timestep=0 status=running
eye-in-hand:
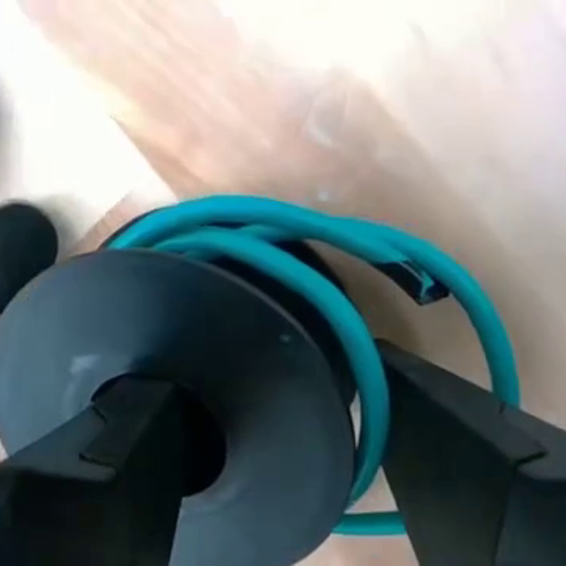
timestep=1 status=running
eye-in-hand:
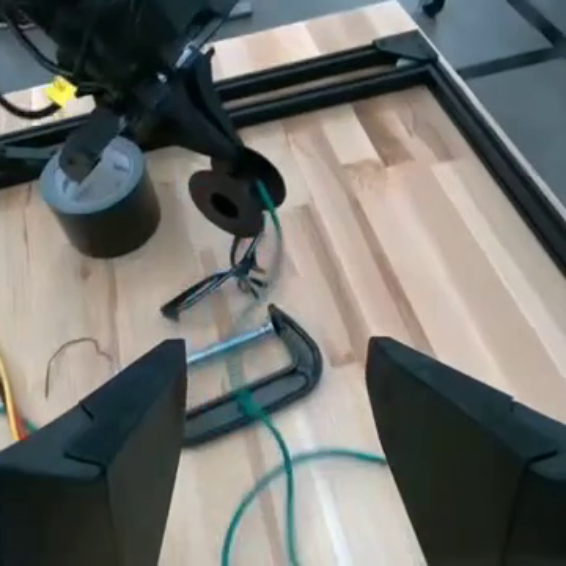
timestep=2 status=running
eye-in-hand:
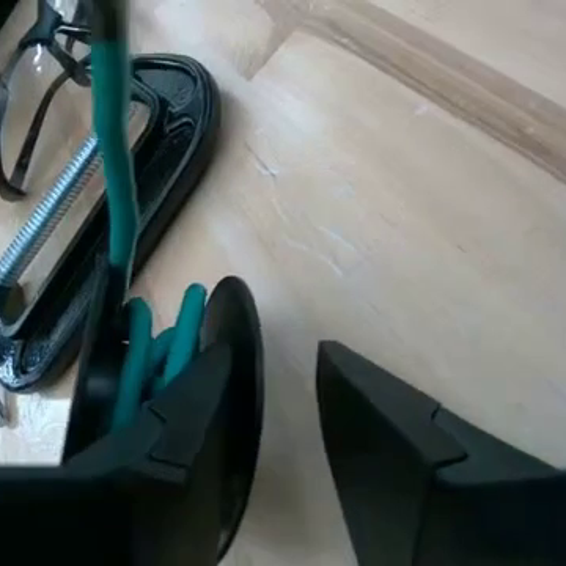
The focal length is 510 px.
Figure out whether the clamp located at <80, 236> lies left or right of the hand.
Left

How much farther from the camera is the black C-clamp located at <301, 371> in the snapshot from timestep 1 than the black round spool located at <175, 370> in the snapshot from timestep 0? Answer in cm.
34.4cm

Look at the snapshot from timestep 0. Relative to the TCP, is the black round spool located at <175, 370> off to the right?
No

